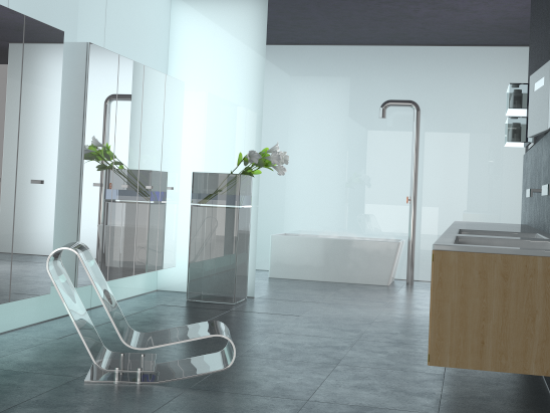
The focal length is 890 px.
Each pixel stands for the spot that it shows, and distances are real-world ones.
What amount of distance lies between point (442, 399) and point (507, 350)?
190 centimetres

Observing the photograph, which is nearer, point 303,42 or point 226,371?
point 226,371

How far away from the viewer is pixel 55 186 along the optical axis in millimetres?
7457

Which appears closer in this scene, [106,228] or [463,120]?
[106,228]

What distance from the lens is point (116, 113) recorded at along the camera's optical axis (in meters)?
8.65

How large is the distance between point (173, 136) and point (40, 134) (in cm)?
326

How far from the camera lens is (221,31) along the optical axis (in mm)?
11024

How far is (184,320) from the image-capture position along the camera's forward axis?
8837 mm

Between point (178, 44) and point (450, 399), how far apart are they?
21.8ft

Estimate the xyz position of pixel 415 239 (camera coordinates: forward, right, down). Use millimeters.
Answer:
(13607, 2126, 499)

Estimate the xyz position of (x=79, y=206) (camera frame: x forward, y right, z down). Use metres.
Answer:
(7.97, -1.76, 0.00)

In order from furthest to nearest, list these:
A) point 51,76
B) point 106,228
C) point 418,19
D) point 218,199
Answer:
point 418,19, point 218,199, point 106,228, point 51,76

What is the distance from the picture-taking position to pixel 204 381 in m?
6.05

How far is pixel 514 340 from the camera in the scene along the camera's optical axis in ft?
13.3

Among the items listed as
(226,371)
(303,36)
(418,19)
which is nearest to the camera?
(226,371)

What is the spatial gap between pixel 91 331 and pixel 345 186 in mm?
8744

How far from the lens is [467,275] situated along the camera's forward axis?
410cm

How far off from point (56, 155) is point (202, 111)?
3838 millimetres

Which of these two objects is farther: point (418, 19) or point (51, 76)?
point (418, 19)

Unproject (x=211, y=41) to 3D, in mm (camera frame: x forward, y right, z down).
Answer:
(11054, -799, -2062)

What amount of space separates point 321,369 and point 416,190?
7284mm

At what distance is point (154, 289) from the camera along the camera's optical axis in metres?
11.1

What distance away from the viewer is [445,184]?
14.2 metres
